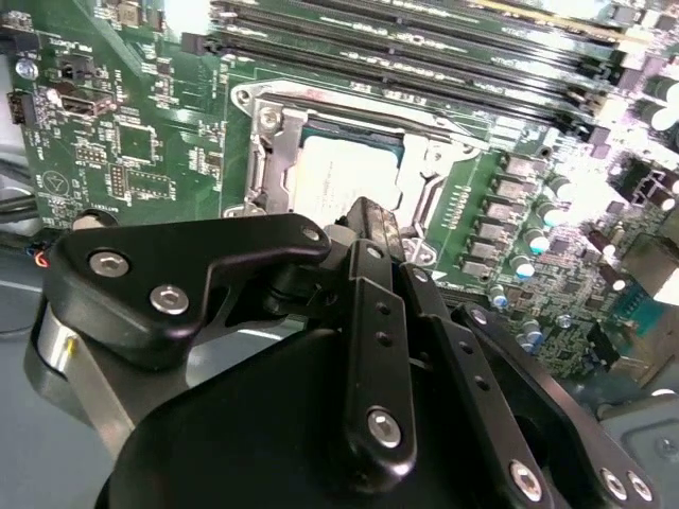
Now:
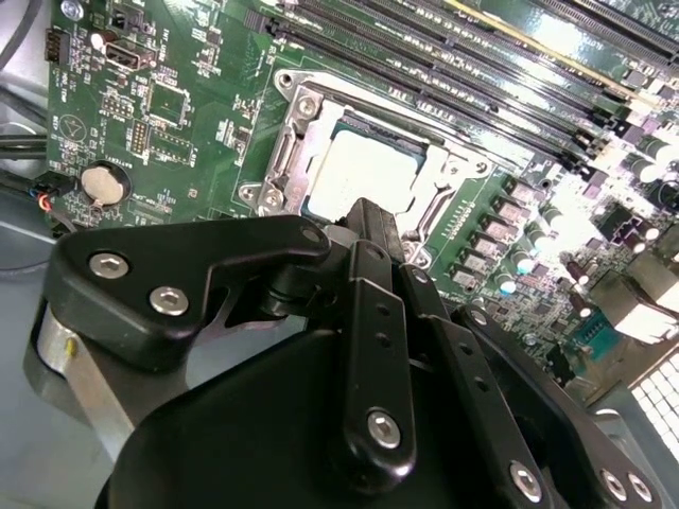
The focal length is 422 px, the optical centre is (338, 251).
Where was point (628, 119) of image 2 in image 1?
[624, 63]
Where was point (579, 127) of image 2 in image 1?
[570, 83]
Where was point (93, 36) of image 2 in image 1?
[49, 92]
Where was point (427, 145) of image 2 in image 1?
[402, 135]
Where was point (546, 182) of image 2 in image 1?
[546, 150]
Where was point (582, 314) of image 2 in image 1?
[616, 287]
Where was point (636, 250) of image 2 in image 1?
[664, 208]
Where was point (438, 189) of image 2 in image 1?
[426, 179]
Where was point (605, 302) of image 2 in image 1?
[640, 271]
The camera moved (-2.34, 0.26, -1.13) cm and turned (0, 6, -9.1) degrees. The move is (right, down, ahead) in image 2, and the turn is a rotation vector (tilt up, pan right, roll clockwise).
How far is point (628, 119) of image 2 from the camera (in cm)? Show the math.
Same point in image 1: (624, 63)
Lens distortion: small
Corrected for the turn = (624, 63) rotated by (0, -6, 9.1) degrees = (587, 116)
Parallax in x = 587 - 628 = -41 px
Pixels from centre = 587 - 338 = 249 px
Depth = (focal length * move right - pixels from centre * move ahead) / parallax = (422 * (-2.34) - 249 * (-1.13)) / (-41) = (-987.48 - (-281.37)) / (-41) = -706.11 / (-41) = 17.2 cm
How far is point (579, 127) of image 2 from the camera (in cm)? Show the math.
Same point in image 1: (570, 83)
Lens distortion: small
Corrected for the turn = (570, 83) rotated by (0, -6, 9.1) degrees = (537, 125)
Parallax in x = 537 - 579 = -42 px
Pixels from centre = 537 - 338 = 199 px
Depth = (focal length * move right - pixels from centre * move ahead) / parallax = (422 * (-2.34) - 199 * (-1.13)) / (-42) = (-987.48 - (-224.87)) / (-42) = -762.61 / (-42) = 18.2 cm
